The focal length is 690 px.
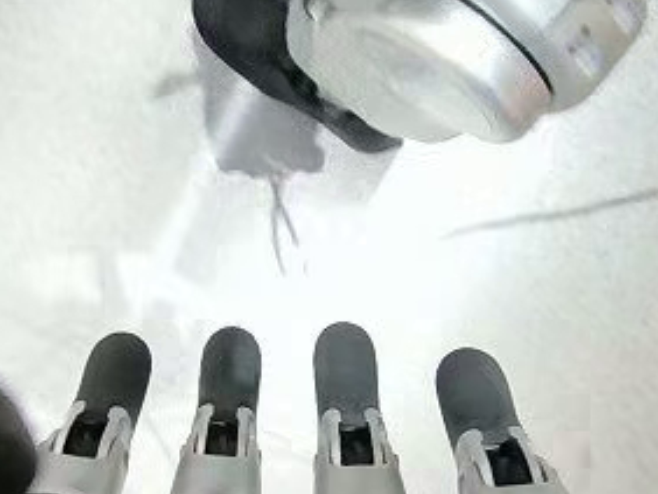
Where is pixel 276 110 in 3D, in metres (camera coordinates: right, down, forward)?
(-0.041, -0.101, 0.540)

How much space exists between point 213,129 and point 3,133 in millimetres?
160

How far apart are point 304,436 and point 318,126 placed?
239 millimetres

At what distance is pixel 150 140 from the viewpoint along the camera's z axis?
53.1 centimetres

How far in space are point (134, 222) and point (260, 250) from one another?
100 millimetres

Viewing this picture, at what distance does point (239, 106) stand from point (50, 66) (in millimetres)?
144

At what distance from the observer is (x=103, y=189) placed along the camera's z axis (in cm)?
52.7

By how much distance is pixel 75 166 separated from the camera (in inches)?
20.66

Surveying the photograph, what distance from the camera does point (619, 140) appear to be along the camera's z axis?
21.85 inches

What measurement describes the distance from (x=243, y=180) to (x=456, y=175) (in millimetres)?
158

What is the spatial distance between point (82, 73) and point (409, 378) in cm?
34.0

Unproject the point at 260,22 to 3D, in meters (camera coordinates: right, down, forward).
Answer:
(-0.050, -0.153, 0.505)

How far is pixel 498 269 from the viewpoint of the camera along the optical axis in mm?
550

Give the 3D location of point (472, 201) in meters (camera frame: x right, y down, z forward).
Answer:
(0.104, -0.032, 0.549)

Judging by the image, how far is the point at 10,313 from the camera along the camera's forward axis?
52.0cm

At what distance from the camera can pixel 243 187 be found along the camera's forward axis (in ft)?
1.762

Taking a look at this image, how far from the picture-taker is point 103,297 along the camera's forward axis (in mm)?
527

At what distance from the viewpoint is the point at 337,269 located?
0.542m
